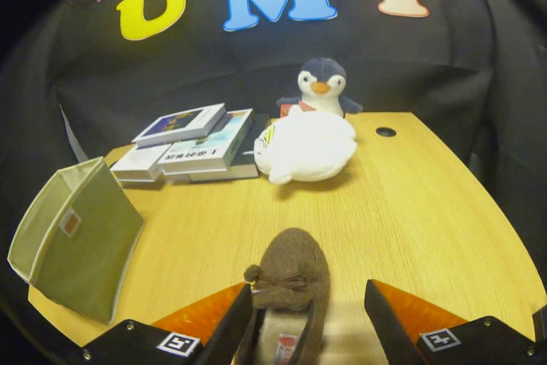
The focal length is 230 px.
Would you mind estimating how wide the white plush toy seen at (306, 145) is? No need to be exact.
The white plush toy seen at (306, 145): about 19 cm.

